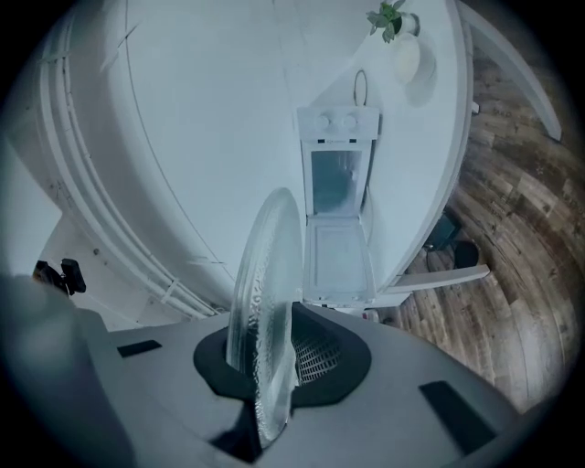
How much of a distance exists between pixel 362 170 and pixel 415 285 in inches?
18.23

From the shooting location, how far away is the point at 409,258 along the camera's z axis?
0.911 feet

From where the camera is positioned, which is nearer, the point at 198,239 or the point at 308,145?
the point at 308,145

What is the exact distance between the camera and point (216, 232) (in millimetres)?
1247

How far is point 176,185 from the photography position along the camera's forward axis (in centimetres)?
92.4

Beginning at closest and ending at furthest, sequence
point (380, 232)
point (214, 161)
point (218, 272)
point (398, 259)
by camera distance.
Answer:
point (398, 259), point (380, 232), point (214, 161), point (218, 272)

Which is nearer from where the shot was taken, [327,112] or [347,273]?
[327,112]

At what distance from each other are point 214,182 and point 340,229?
2.931ft

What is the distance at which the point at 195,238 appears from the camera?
1.382 m

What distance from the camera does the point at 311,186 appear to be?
52.5cm

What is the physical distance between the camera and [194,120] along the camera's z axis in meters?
0.581

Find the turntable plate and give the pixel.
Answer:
(265, 303)

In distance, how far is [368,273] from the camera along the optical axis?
419 mm

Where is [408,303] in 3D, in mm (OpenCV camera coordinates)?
(1150, 670, 1032)

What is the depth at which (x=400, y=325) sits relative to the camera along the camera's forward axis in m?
1.060

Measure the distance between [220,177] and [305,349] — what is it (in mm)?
1026

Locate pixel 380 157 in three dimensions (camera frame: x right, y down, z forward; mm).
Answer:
(279, -241, 352)

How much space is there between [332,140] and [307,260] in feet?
1.349
